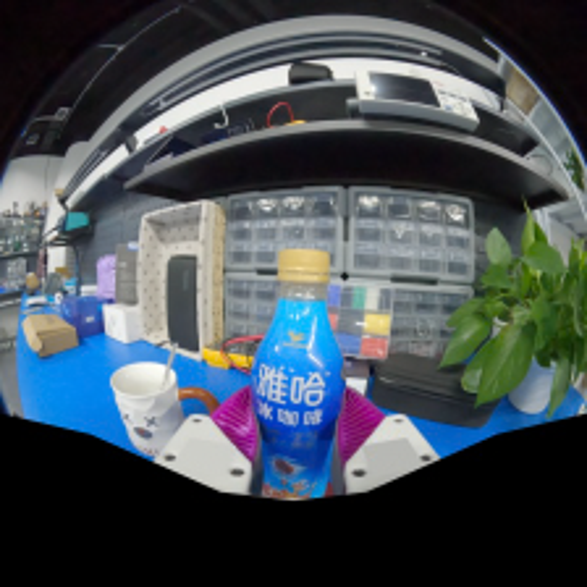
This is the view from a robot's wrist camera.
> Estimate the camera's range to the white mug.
Approx. 0.163 m
